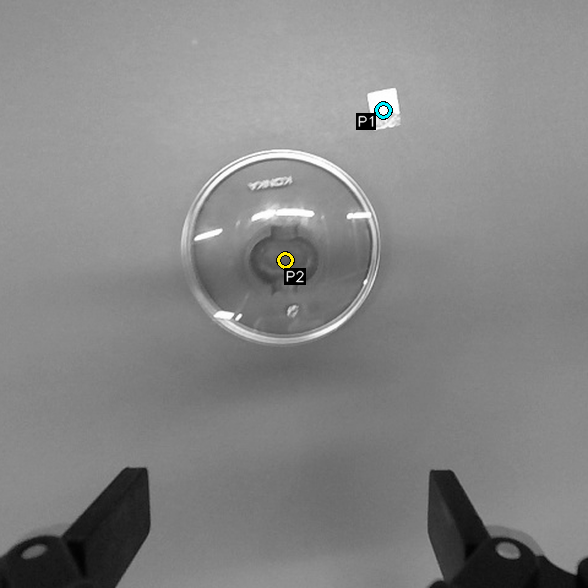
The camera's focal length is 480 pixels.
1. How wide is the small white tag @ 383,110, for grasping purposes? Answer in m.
0.025
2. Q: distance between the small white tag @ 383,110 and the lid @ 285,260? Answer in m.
0.151
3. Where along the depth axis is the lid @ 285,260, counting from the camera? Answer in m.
0.400
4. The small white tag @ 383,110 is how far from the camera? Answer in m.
0.398
